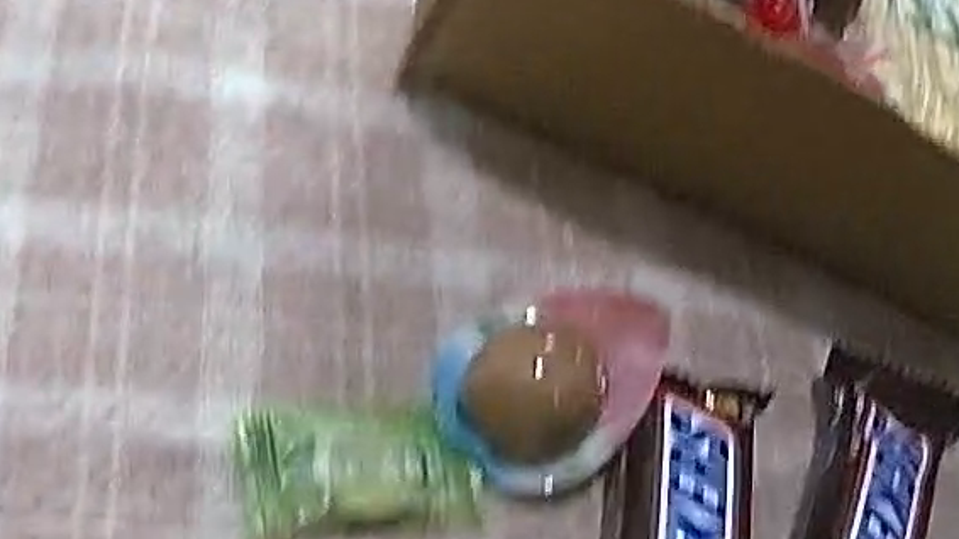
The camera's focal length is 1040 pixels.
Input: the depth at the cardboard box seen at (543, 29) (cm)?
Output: That's 21.1 cm.
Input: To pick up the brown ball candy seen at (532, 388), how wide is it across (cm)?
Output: Close to 2.8 cm.
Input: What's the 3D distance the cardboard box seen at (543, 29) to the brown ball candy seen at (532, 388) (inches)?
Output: I get 3.0 in.
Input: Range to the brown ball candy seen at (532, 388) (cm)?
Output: Close to 19.8 cm.
